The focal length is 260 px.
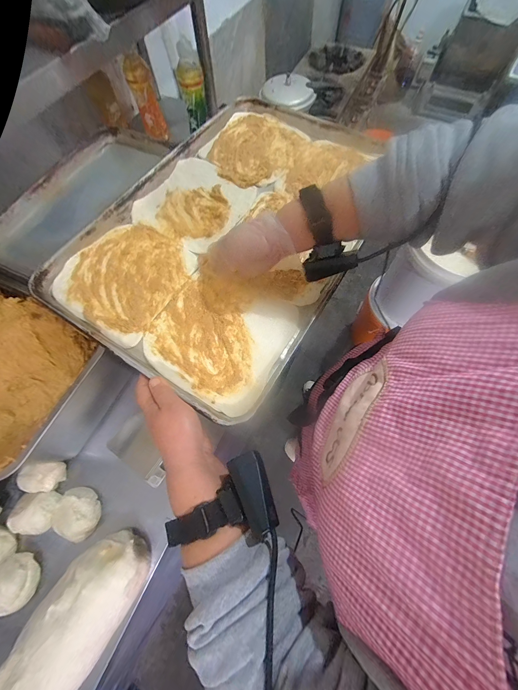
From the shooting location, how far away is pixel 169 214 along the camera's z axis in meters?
0.47

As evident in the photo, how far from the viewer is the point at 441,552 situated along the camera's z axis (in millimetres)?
142

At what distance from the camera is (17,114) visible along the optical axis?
688mm

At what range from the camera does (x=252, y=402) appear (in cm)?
33.7

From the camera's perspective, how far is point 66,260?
0.42 m

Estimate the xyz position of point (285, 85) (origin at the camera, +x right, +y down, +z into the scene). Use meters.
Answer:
(0.133, -1.316, 1.314)

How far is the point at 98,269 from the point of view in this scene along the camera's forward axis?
0.42 meters

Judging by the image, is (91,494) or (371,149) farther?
(371,149)

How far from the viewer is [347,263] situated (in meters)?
0.33

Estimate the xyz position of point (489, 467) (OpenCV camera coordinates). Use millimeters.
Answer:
(124, 66, 140)

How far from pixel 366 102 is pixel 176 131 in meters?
1.54

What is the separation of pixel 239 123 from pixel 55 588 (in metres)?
0.90

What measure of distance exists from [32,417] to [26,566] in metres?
0.23

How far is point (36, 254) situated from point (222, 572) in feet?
1.92

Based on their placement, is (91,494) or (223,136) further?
(223,136)

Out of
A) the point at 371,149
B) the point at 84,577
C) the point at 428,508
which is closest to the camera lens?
the point at 428,508

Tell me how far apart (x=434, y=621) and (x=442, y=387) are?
5.00 inches

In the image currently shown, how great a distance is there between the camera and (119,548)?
40.5cm

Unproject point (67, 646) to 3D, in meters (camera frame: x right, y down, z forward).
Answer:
(-0.261, 0.410, 0.353)

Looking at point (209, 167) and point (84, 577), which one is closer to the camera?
point (84, 577)

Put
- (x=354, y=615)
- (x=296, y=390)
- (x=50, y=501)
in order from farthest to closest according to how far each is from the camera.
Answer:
1. (x=296, y=390)
2. (x=50, y=501)
3. (x=354, y=615)

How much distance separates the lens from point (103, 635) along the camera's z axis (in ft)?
1.22

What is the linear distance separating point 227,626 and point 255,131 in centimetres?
75.6
